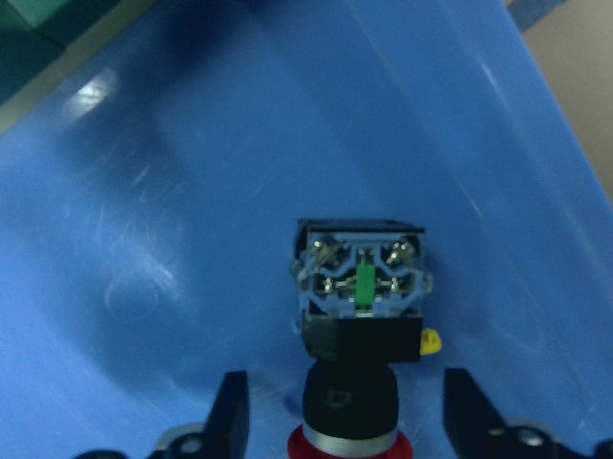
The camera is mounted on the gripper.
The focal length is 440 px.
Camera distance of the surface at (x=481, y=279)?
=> Roughly 153 millimeters
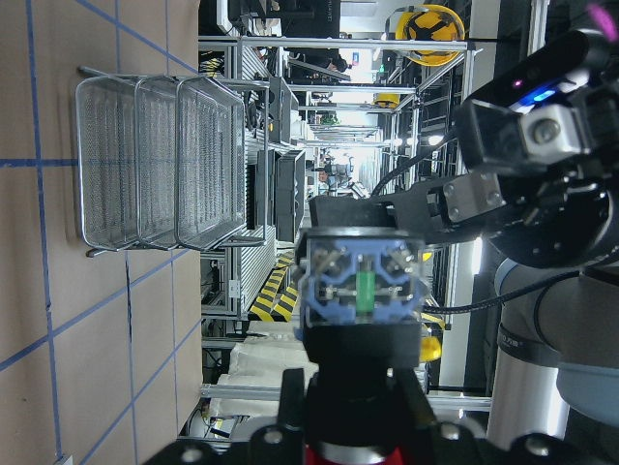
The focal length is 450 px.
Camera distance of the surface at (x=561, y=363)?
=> Roughly 362 millimeters
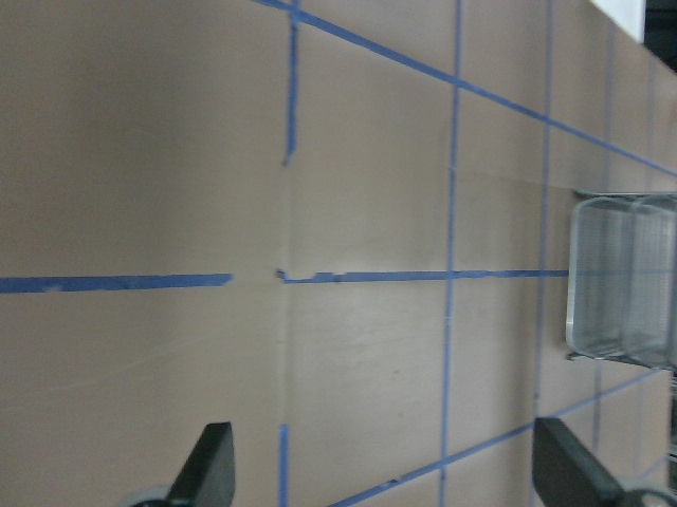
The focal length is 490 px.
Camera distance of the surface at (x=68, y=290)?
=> Roughly 330 millimeters
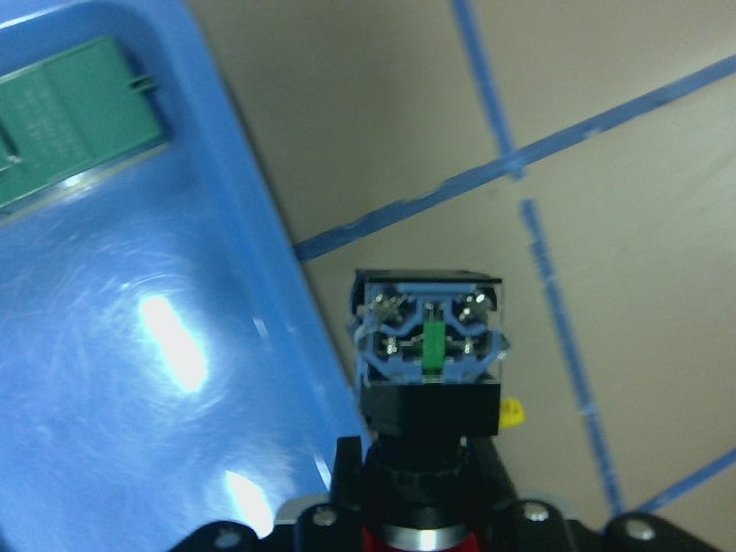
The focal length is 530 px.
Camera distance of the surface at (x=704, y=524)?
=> Roughly 354 millimeters
